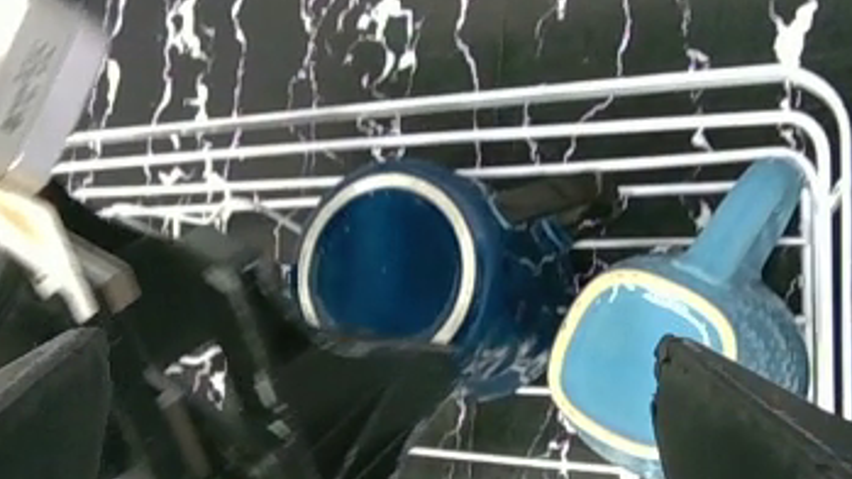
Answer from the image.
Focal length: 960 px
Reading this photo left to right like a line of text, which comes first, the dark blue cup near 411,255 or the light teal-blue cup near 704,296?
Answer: The dark blue cup
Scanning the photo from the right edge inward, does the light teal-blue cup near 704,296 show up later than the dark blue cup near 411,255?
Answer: No
